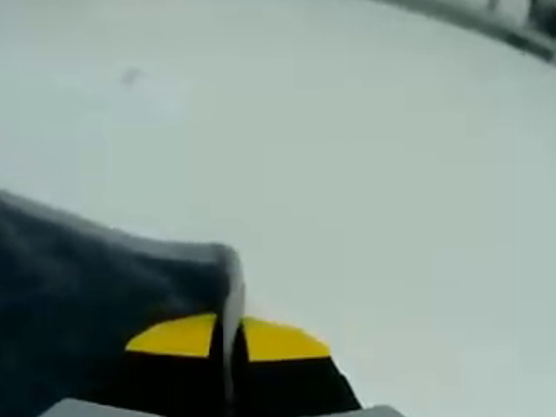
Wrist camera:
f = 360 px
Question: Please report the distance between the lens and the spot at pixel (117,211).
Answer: Looks like 15.6 cm.

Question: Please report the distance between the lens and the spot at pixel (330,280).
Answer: Looks like 15.3 cm.

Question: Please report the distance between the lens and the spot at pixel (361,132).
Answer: Looks like 24.4 cm.

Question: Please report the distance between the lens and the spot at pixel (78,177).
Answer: Looks like 16.7 cm.

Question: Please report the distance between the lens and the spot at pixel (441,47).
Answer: Looks like 47.7 cm.

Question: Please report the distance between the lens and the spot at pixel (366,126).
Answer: Looks like 25.3 cm.

